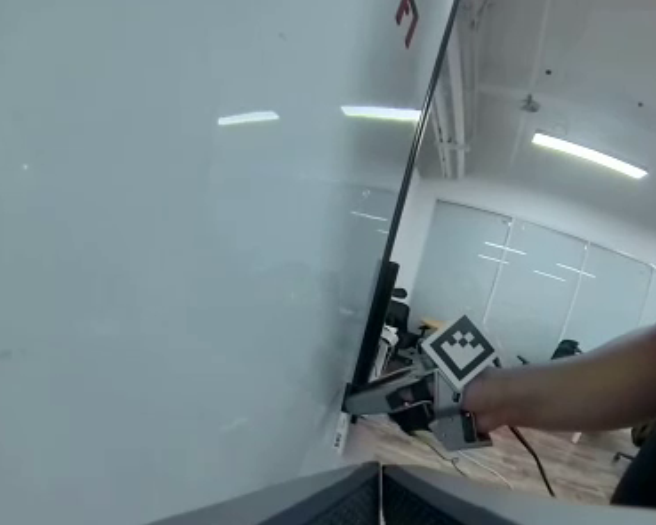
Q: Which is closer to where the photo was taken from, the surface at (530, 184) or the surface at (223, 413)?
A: surface at (223, 413)
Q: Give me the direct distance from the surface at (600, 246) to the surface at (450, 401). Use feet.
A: 13.6
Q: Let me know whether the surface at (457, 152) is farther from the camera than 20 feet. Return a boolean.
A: False
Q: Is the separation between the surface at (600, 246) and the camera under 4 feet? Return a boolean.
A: False
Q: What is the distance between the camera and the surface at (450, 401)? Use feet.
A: 0.8
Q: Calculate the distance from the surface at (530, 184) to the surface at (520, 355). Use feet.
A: 7.6
